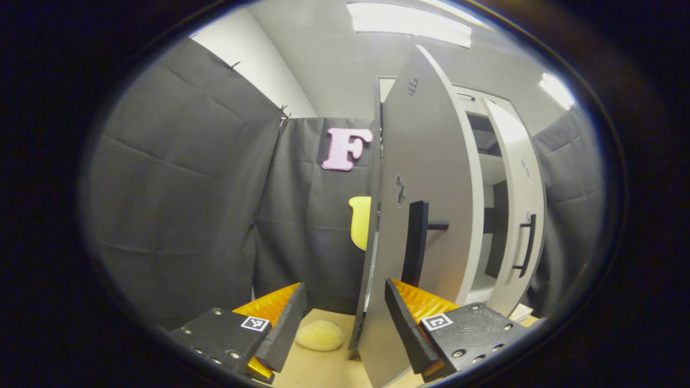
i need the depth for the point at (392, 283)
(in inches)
About 5.3 in.
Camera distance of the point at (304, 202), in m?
It's about 0.864 m away.
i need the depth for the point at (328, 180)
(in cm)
89.6 cm from the camera.
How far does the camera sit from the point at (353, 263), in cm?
The depth is 75.6 cm.
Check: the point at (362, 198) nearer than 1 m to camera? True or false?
true
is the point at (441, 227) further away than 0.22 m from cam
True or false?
false
